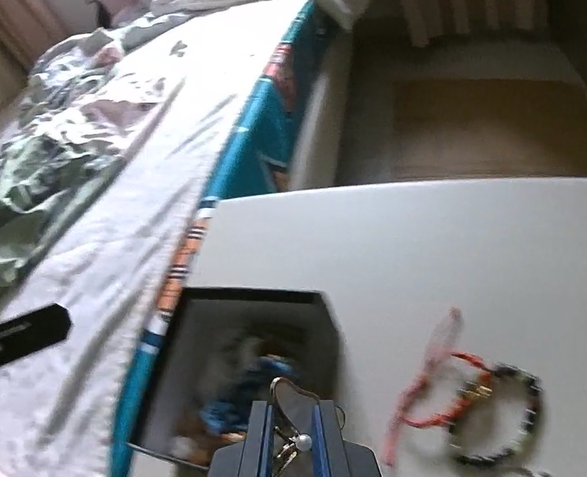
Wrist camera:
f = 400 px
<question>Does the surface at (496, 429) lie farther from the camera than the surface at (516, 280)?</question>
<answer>Nope.</answer>
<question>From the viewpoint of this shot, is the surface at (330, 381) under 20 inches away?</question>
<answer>Yep.</answer>
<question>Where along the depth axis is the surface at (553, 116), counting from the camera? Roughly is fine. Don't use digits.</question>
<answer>Thirty-nine inches.</answer>
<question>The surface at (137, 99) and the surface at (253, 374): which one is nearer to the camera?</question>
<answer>The surface at (253, 374).</answer>
